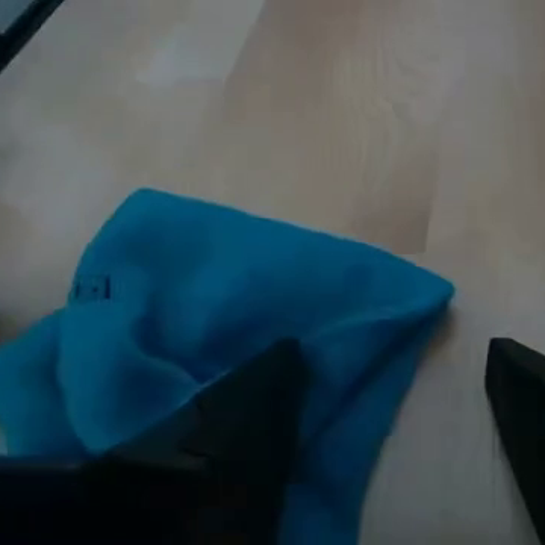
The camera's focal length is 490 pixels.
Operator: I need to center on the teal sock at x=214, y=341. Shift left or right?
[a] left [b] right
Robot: [a] left
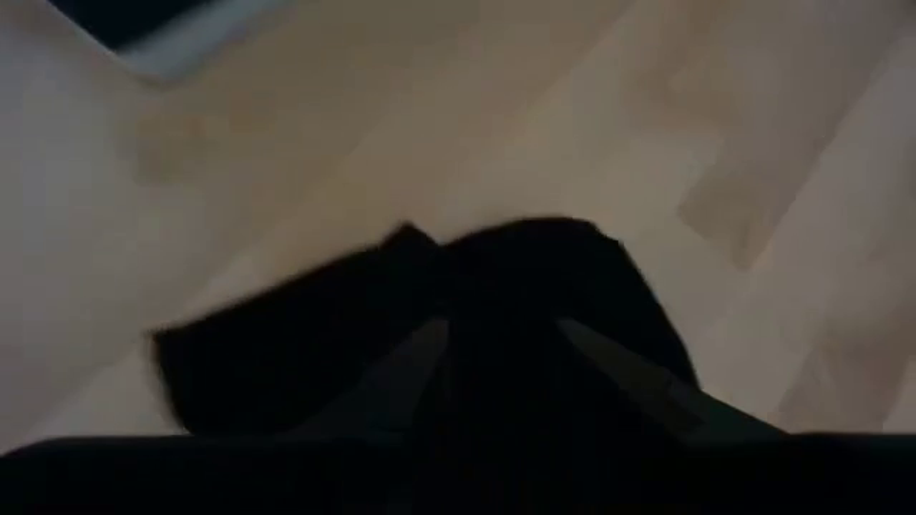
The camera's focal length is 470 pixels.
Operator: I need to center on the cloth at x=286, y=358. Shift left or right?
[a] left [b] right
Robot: [a] left
